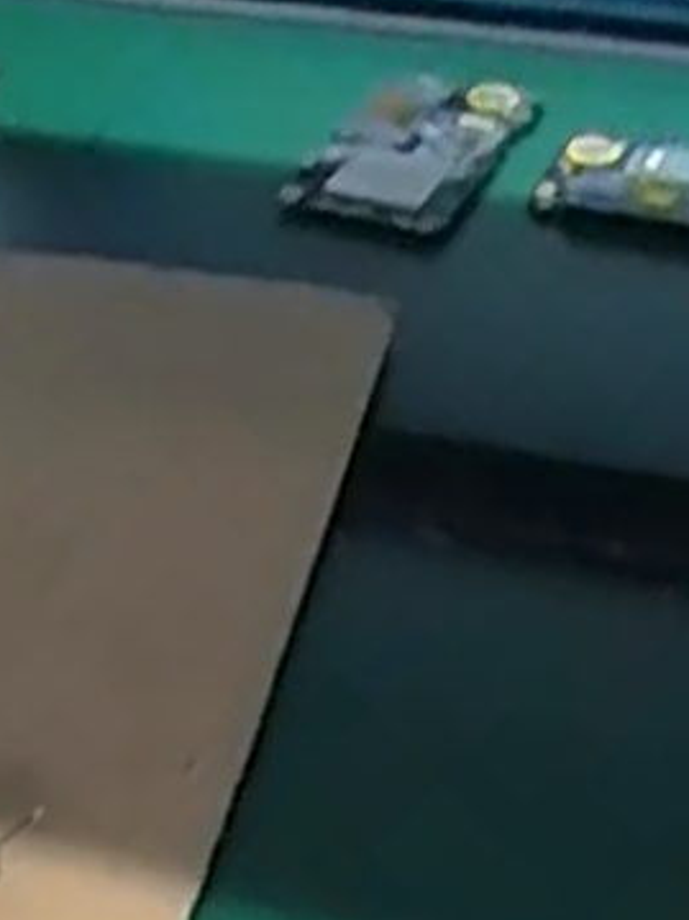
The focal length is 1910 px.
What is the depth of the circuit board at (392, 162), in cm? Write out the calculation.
Edge pixels: (279, 206), (538, 107)
Actual span: about 10.8 cm
Apparent span = sqrt((538 - 279)^2 + (206 - 107)^2) = 277 px
Depth = focal length * actual span / apparent span = 1910 * 10.8 / 277 = 74.5 cm
